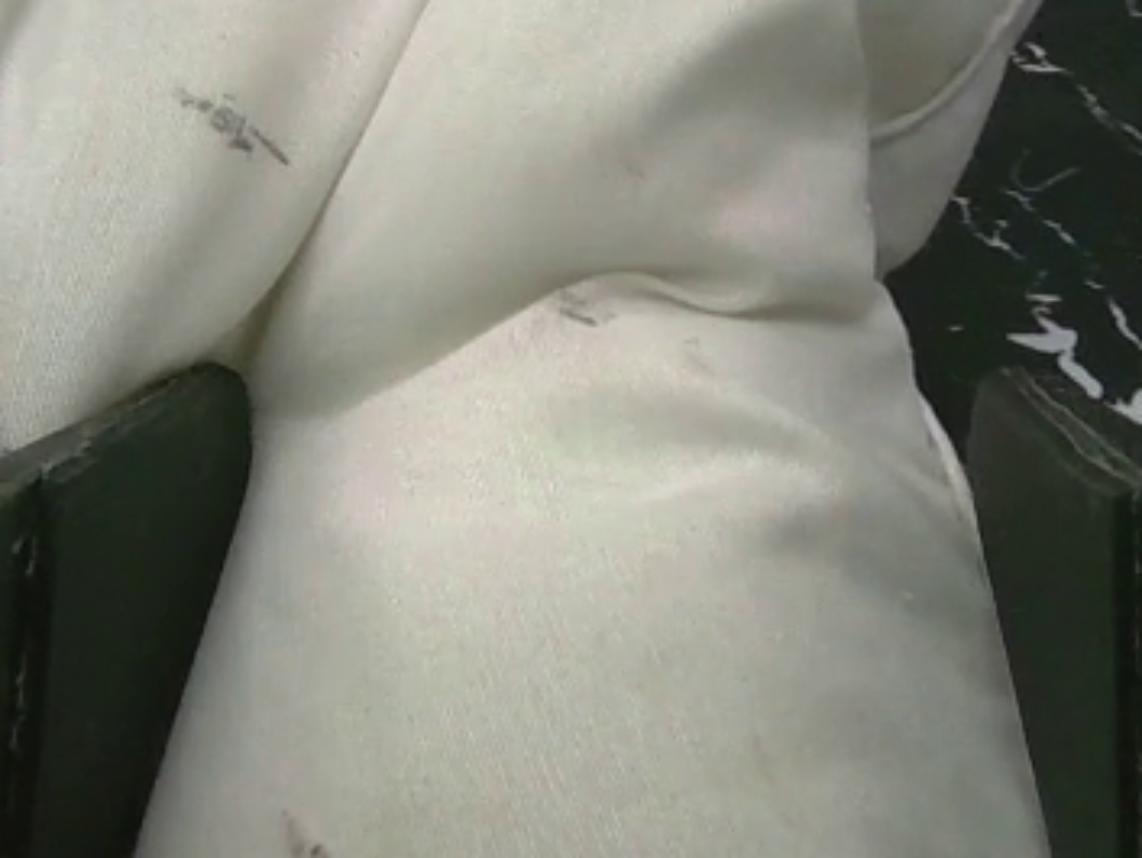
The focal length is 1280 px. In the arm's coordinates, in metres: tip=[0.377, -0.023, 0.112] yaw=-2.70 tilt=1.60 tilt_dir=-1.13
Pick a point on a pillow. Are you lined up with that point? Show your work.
Pillow: at (613, 273)
Going straight down, the gripper lands at: (606, 391)
Gap right in the image ≈ 0.004 m
Gap up in the image ≈ 0.001 m
Image right, in the arm's axes = (cos(yaw), sin(yaw)) = (cos(-2.70), sin(-2.70)) = (-0.904, -0.427)
Image up, in the arm's axes = (-sin(yaw), cos(yaw)) = (0.427, -0.904)
Move = gap right × image right + gap up × image up = 0.004 × (-0.904, -0.427) + 0.001 × (0.427, -0.904) = (-0.003, -0.003) m
Target = tip + move = (0.377, -0.023) + (-0.003, -0.003) = (0.374, -0.026) m
Distance to move = √((-0.003)² + (-0.003)²) = 0.004 m
Lined up (within 0.02 m)? 0.004 < 0.02, so yes
